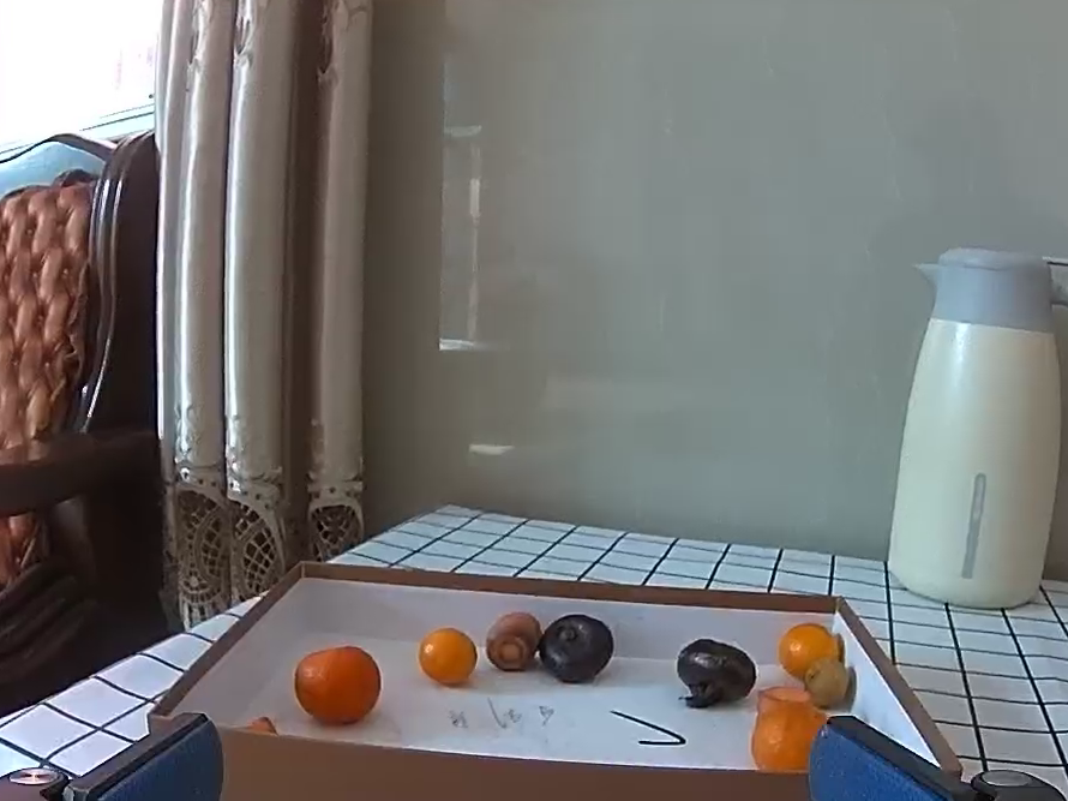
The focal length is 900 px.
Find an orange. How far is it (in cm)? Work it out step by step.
Location: (336, 682)
Edges: (294, 685), (379, 685)
Size in the image = 379 - 294 = 85 px
True size ≈ 4.2 cm
Depth = focal length · true size / size in the image = 900 · 4.2 / 85 = 44.5 cm
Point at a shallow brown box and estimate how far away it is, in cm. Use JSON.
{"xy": [610, 769], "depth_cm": 32.4}
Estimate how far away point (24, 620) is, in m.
0.810
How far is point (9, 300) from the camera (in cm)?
90.4
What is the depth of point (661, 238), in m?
0.803
